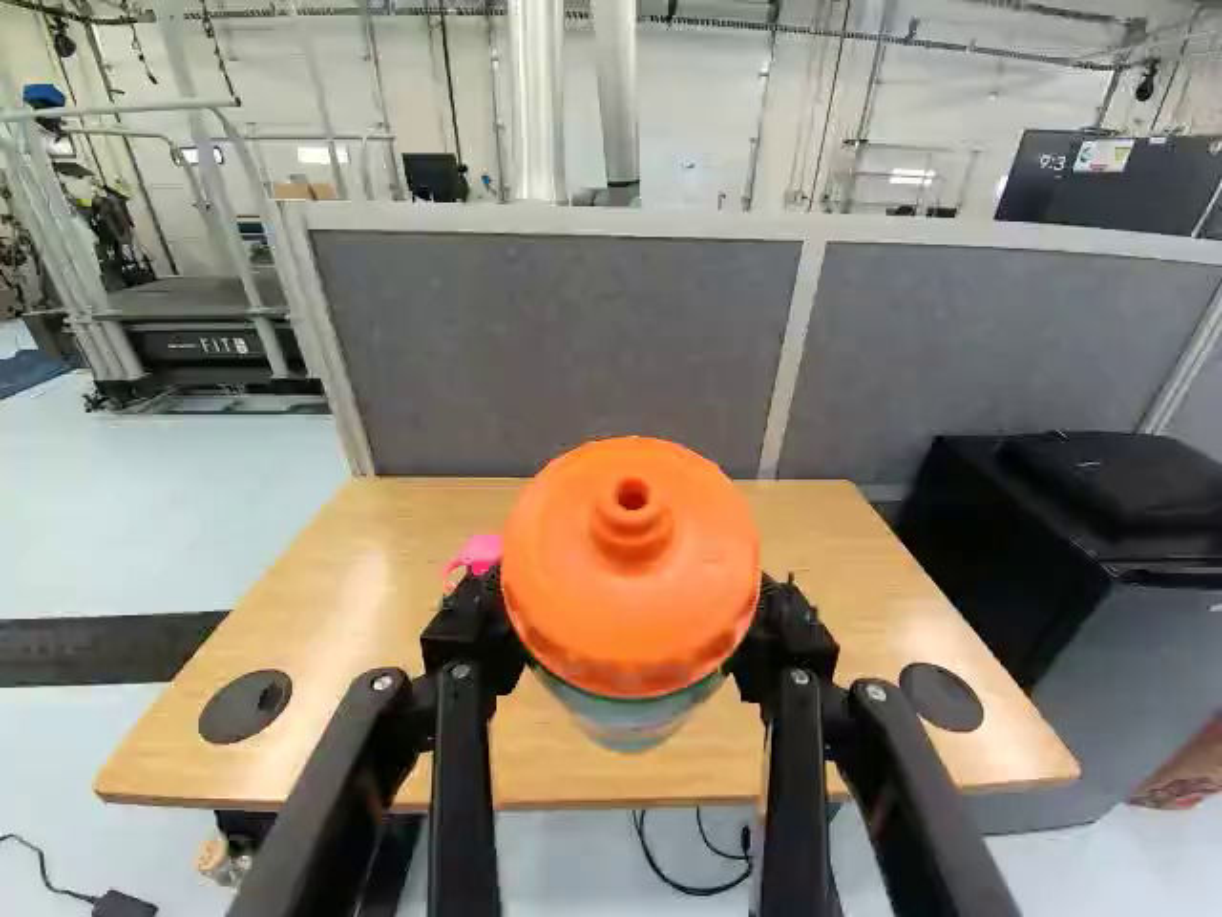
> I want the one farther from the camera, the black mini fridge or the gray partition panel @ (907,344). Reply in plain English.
It would be the gray partition panel.
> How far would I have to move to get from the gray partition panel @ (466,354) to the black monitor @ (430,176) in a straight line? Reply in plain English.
Somewhere around 562.1 cm.
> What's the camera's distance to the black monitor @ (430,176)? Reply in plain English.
That's 508.4 cm.
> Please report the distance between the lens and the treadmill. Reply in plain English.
I'd say 261.4 cm.
